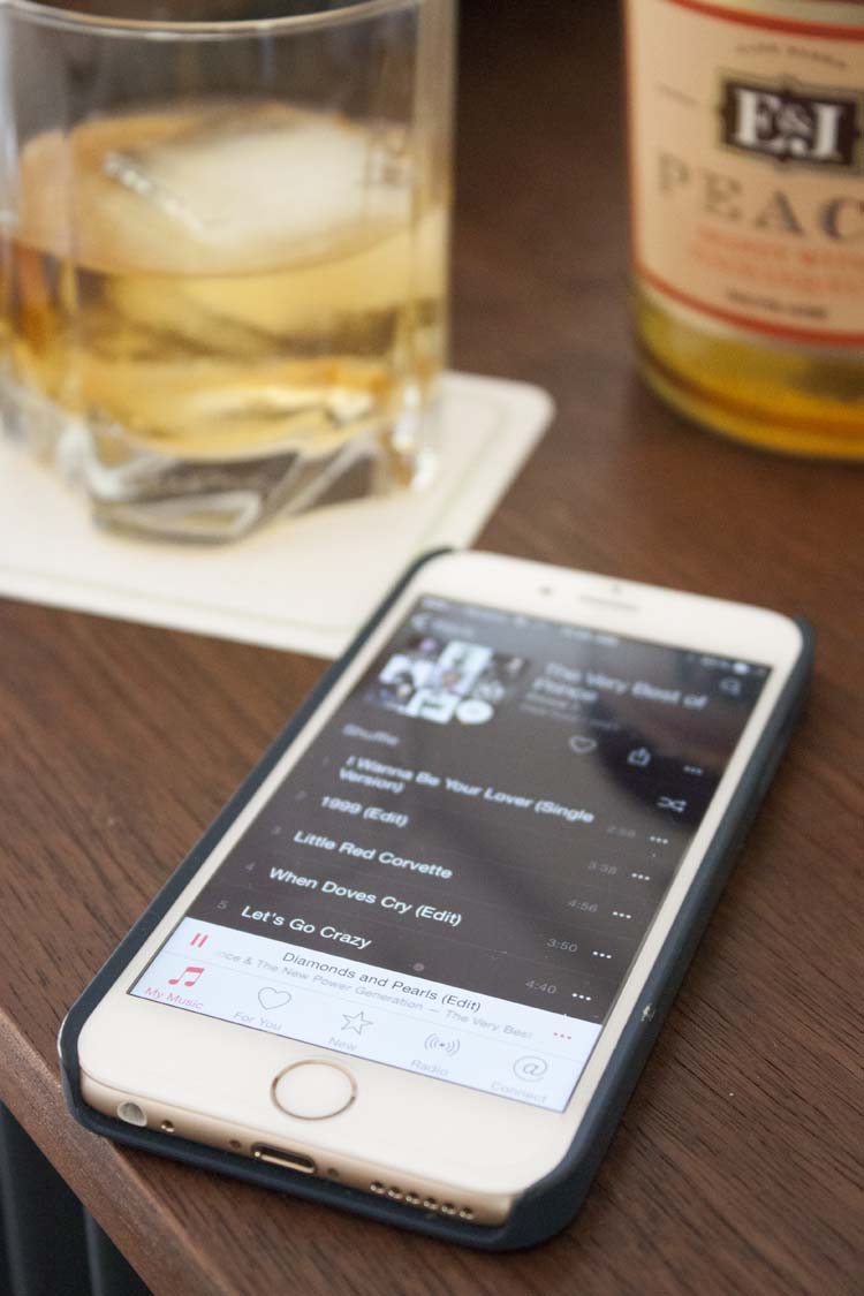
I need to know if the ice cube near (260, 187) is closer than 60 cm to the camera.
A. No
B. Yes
B. Yes
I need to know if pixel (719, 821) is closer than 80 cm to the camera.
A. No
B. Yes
B. Yes
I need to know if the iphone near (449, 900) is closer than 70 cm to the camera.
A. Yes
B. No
A. Yes
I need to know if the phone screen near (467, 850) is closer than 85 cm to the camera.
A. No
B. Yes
B. Yes
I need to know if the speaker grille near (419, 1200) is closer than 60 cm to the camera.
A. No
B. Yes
B. Yes
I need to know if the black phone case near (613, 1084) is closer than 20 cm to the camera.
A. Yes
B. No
B. No
